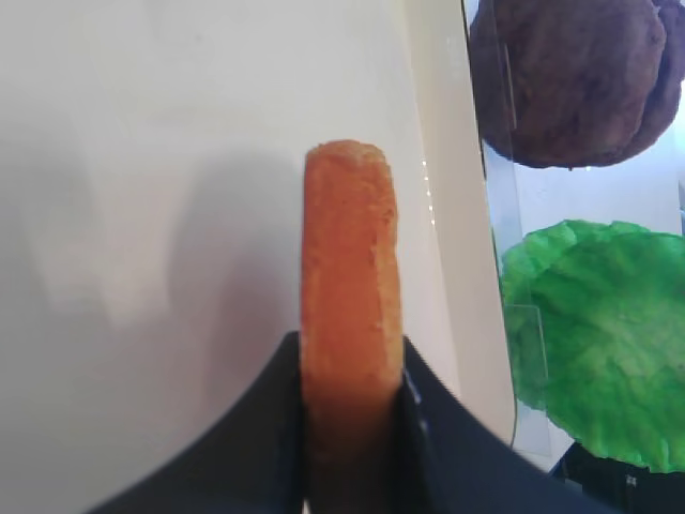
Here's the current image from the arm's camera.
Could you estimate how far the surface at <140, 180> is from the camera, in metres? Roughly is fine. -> 0.15 m
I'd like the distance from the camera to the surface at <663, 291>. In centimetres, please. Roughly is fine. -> 24 cm
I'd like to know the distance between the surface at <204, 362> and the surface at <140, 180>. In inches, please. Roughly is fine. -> 2 in
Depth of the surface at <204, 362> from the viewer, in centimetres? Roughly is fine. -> 16 cm
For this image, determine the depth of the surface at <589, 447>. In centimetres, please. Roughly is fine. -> 28 cm
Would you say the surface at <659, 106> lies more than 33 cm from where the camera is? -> No
